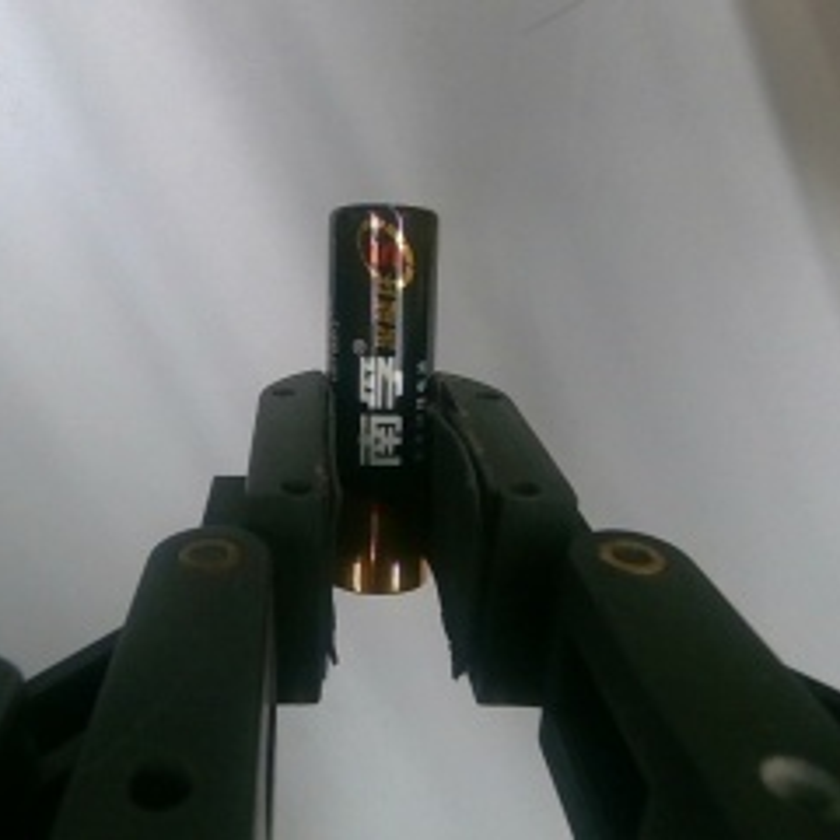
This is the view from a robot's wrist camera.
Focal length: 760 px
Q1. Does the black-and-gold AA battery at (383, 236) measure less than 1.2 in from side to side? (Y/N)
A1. Y

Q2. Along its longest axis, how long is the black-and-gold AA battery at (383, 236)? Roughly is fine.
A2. 2 in

